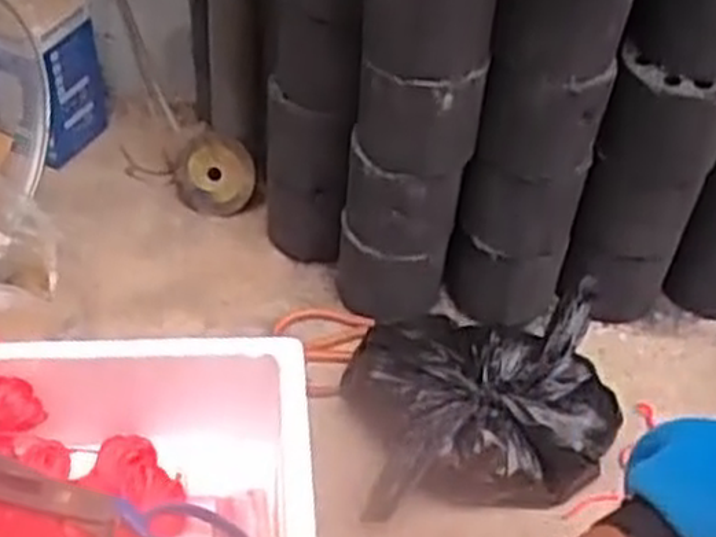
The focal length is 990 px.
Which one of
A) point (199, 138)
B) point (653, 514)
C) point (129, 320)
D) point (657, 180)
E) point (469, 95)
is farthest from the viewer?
point (199, 138)

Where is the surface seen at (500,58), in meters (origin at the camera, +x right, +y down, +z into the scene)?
(0.112, -0.166, 0.790)

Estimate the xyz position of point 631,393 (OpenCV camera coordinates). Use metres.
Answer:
(0.255, 0.117, 0.948)

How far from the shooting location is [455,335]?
88.9 cm

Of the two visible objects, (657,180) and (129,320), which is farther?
(129,320)

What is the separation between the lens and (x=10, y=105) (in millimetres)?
1106

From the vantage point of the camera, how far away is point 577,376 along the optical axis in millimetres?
869

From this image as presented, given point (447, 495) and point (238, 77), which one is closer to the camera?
point (447, 495)

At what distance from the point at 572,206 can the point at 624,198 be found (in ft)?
0.15

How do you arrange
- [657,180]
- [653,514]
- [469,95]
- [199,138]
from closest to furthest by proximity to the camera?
[653,514], [469,95], [657,180], [199,138]

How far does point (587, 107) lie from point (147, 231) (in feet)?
1.63

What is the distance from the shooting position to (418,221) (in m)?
0.90

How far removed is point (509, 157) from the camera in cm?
85.4

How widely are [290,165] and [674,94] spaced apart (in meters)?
0.35

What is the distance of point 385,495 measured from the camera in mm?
837

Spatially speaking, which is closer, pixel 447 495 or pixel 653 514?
pixel 653 514

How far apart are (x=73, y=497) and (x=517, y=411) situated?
0.36m

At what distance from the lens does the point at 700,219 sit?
37.19 inches

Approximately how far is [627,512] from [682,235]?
25.51 inches

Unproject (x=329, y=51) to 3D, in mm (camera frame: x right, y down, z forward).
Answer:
(-26, -192, 875)

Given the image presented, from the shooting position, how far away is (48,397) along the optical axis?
0.78m

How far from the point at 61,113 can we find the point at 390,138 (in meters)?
0.46

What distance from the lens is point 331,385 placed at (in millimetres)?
948
